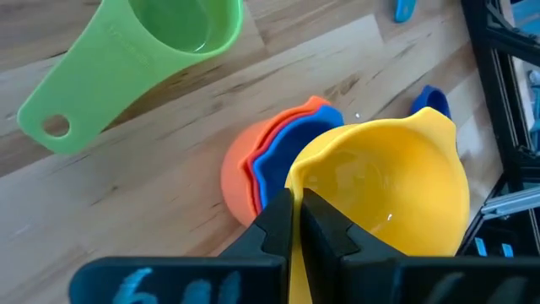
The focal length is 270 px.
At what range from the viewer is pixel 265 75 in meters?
0.210

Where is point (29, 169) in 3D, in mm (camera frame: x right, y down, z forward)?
(-122, 7, 135)

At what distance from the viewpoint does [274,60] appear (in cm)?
21.4

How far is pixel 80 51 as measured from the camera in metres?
0.122

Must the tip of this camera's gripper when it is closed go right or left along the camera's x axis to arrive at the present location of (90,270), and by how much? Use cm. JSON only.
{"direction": "left", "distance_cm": 3.4}

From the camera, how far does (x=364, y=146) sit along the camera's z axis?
0.408ft

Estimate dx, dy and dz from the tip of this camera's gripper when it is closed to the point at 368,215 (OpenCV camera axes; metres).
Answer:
(0.037, 0.011, 0.023)

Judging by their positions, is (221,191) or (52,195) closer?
(52,195)

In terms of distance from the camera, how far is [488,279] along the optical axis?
36mm

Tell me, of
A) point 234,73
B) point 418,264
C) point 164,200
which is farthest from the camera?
point 234,73

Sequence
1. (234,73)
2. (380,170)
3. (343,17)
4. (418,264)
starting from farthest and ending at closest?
(343,17) → (234,73) → (380,170) → (418,264)

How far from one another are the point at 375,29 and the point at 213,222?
0.247 m

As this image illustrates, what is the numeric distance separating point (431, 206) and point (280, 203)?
74 millimetres

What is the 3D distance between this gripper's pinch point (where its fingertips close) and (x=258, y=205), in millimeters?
34

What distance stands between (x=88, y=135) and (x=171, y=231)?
0.246 ft

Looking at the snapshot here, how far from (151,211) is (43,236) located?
0.052 metres

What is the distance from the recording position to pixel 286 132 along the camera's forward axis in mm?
144

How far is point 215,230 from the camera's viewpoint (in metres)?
0.186

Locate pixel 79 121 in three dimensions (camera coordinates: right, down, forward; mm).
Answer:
(-90, -16, 127)

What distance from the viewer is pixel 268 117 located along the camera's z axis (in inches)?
8.28

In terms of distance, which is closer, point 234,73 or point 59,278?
point 59,278

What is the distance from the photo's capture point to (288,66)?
221 millimetres

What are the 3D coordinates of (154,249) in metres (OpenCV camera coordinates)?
(-0.071, 0.058, 0.165)

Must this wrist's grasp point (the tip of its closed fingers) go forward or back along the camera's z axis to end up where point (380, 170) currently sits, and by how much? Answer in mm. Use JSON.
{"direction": "forward", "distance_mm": 20}

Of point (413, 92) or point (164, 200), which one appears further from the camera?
point (413, 92)

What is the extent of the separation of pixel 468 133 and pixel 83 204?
0.458 m

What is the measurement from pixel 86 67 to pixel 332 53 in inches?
7.66
